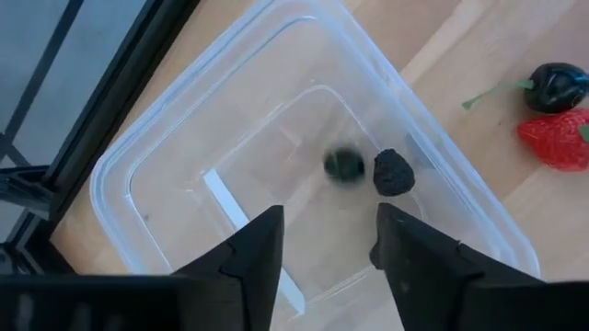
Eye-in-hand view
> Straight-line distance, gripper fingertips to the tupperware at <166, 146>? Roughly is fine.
17 cm
